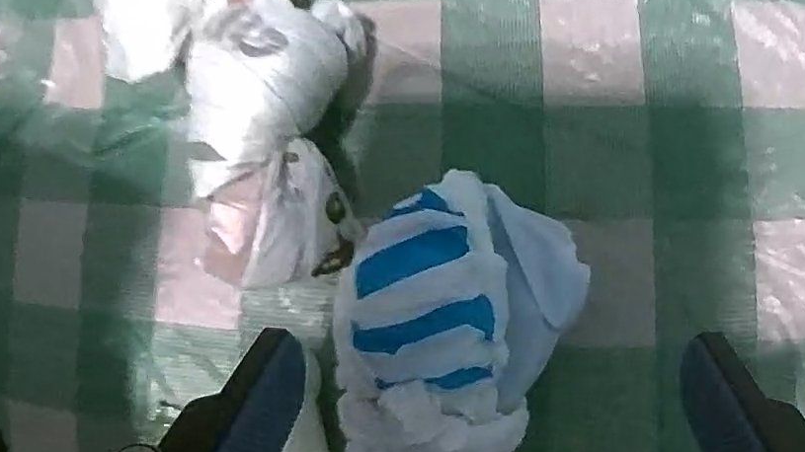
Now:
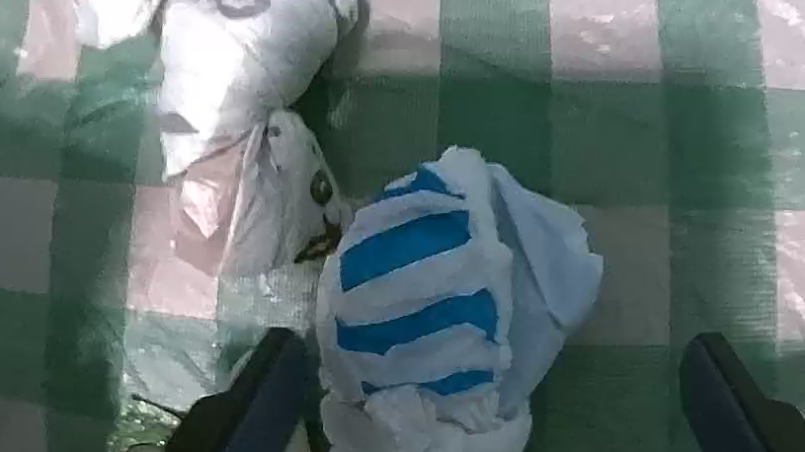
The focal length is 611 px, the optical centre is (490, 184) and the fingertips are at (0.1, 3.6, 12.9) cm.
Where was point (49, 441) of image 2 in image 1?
[79, 444]
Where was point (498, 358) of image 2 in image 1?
[496, 356]
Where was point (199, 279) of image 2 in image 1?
[223, 293]
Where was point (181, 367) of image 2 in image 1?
[206, 374]
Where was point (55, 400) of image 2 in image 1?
[85, 406]
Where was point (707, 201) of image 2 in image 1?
[689, 214]
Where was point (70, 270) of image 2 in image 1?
[100, 286]
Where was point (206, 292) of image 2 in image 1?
[230, 305]
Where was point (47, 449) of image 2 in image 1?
[78, 451]
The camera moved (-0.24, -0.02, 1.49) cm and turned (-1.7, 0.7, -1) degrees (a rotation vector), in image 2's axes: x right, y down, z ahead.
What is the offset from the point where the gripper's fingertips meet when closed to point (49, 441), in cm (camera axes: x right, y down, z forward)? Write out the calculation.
In image 1: (79, 444)
Lens distortion: too large to triangulate
Depth by eye: about 13.6 cm
Right of the camera: about -13.3 cm
Down from the camera: about 7.7 cm
From the fingertips = (right, down, depth) - fingertips = (-13.3, 7.7, 13.6) - (0.1, 3.6, 12.9) = (-13.4, 4.1, 0.7) cm
Would closing now pinch that exact spot? no
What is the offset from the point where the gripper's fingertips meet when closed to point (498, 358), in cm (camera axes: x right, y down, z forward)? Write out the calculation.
In image 1: (496, 356)
Lens distortion: small
Corrected for the turn = (496, 356) rotated by (1.7, -0.7, 1) degrees = (486, 337)
Parallax in y = 337 - 358 = -21 px
Pixels from centre = 337 - 184 = 153 px
Depth = (focal length * move down - pixels from centre * move ahead) / parallax = (611 * (-0.02) - 153 * 1.49) / (-21) = (-12.22 - 227.97) / (-21) = -240.19 / (-21) = 11.4 cm
Right of the camera = (x - centre x) * depth / focal length = (498 - 490) * 11.4 / 611 = 0.1 cm
Down from the camera = (y - centre y) * depth / focal length = (358 - 184) * 11.4 / 611 = 3.2 cm
From the fingertips = (right, down, depth) - fingertips = (0.1, 3.2, 11.4) - (0.1, 3.6, 12.9) = (0.0, -0.4, -1.5) cm
Would closing now pinch that exact spot? yes
